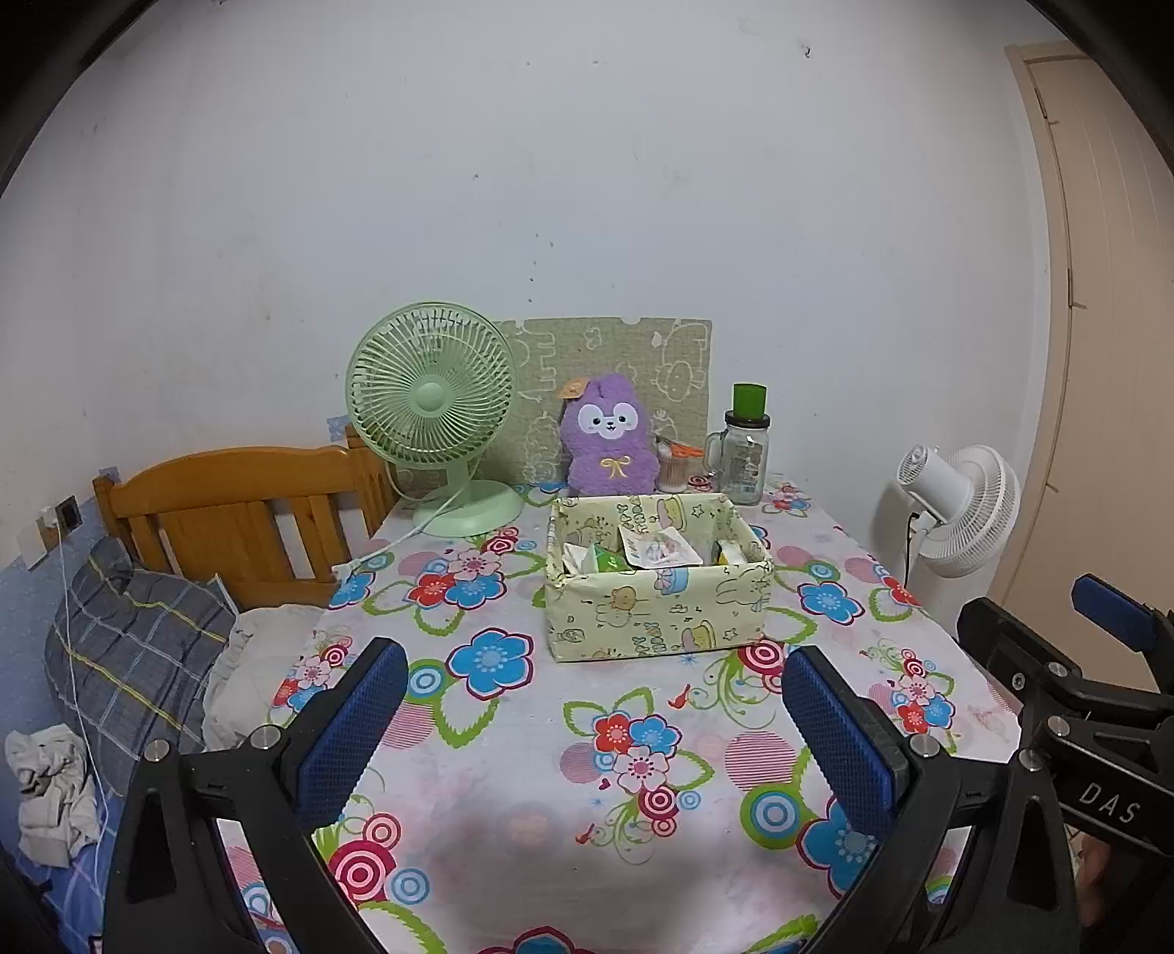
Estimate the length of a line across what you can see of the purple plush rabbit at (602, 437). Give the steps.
Actual size ≈ 13.1 cm
Edges: (563, 443), (647, 431)
Apparent size = √((647 - 563)² + (443 - 431)²) = 85 px
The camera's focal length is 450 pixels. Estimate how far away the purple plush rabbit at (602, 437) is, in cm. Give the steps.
Depth = focal length · actual size / apparent size = 450 · 13.1 / 85 = 69.4 cm
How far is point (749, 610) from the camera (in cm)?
38.8
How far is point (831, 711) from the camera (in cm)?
8.0
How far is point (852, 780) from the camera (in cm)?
6.6
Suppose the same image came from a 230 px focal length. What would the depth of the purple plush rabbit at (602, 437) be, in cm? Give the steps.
Depth = focal length · actual size / apparent size = 230 · 13.1 / 85 = 35.4 cm
